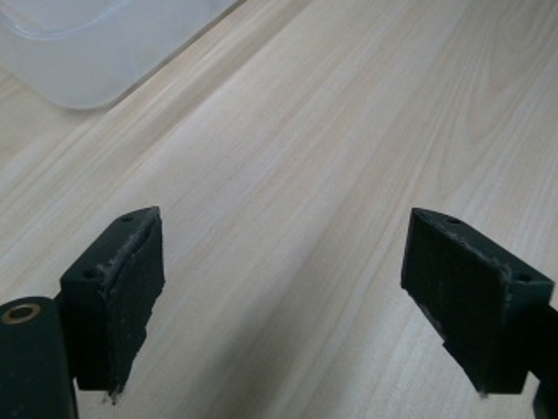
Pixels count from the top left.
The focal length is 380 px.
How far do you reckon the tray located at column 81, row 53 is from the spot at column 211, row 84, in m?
0.067 m.

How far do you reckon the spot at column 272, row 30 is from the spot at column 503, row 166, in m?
0.140 m.

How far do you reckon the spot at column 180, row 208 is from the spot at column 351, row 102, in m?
0.104 m.

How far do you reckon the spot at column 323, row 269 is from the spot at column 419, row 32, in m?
0.162 m.

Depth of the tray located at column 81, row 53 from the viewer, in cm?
13.9 cm.

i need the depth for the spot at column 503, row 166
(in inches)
7.6 in.

